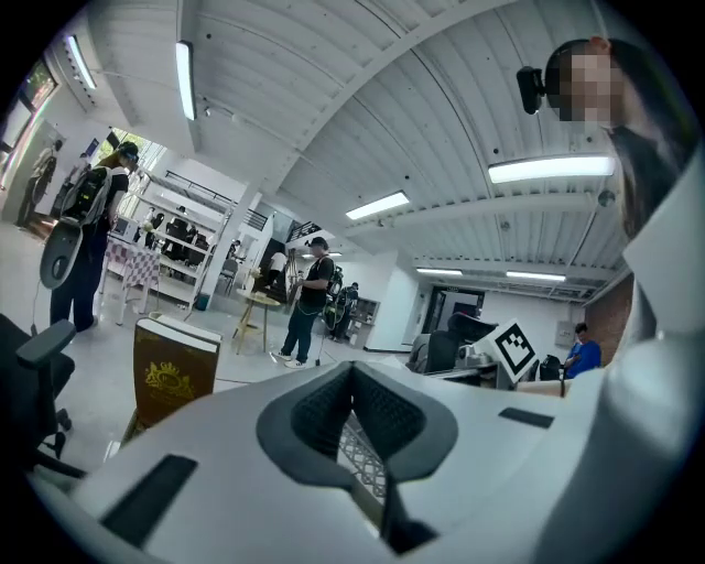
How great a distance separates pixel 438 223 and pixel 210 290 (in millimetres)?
4404

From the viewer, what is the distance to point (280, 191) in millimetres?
3152

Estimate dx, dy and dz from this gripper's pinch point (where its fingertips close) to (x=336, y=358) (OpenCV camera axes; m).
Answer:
(-0.291, 1.408, 2.832)

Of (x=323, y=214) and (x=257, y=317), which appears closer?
(x=257, y=317)

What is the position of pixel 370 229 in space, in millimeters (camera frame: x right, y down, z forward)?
(412, -1111, 3468)

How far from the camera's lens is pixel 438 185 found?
192.6cm

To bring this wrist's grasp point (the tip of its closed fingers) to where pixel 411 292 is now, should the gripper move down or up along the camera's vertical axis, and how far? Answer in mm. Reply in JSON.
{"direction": "down", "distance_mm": 280}

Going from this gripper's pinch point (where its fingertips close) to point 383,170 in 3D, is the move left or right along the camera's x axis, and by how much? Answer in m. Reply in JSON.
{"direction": "right", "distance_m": 0.439}

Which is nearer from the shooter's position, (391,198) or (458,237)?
(391,198)

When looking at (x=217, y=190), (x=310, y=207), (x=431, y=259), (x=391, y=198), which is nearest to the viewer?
(x=391, y=198)

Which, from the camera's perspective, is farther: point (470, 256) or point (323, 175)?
point (470, 256)

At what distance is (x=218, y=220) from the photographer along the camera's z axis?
17.347ft

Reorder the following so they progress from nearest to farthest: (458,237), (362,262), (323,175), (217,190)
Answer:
(323,175)
(458,237)
(362,262)
(217,190)

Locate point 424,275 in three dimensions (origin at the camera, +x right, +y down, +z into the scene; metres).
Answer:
(2.264, -0.159, 4.883)

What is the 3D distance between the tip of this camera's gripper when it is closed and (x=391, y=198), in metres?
2.22

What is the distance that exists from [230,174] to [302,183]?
1508 millimetres

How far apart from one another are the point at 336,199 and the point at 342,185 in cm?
59.3

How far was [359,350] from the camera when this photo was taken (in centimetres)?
393.6

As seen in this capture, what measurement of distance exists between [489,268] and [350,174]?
3525 millimetres

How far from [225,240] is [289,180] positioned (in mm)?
1690

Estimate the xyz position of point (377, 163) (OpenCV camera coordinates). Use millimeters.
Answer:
(346, -1582, 1942)

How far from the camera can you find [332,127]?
1.55m

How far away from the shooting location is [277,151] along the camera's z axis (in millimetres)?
2088

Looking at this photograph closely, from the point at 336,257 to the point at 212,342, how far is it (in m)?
5.41

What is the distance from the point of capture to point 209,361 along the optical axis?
21.1 centimetres

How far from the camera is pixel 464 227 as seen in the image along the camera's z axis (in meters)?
2.54

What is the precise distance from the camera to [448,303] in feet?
16.60
